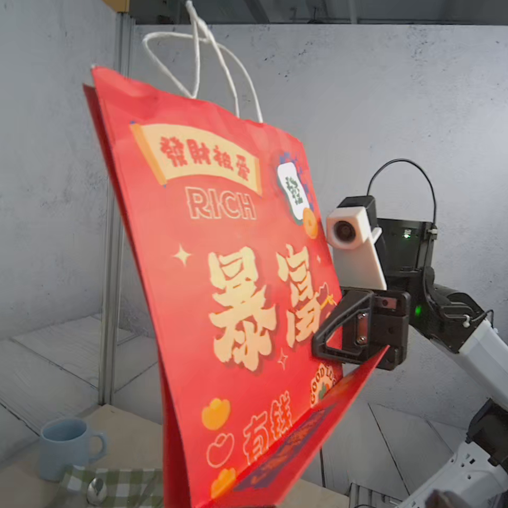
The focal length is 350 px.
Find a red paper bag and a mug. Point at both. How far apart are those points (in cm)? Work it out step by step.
Red paper bag: at (210, 176), depth ≈ 20.3 cm
Mug: at (66, 433), depth ≈ 76.0 cm
Difference across the image ≈ 49.6 cm
Depth difference = 76.0 − 20.3 = 55.7 cm
Straight-line distance = √(difference across the image² + depth difference²) = √(49.6² + 55.7²) = 74.6 cm
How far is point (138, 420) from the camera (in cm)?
93.2
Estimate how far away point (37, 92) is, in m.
0.672
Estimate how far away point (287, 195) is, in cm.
27.5
